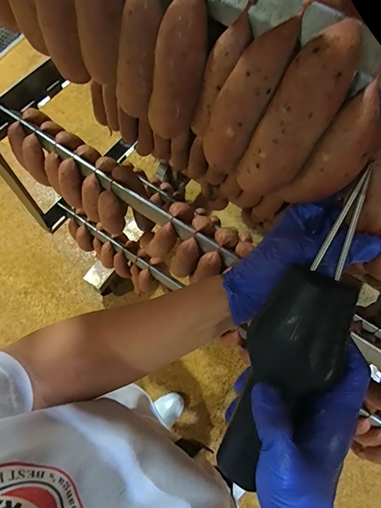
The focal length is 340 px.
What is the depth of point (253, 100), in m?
0.216
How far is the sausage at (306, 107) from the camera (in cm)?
21.6
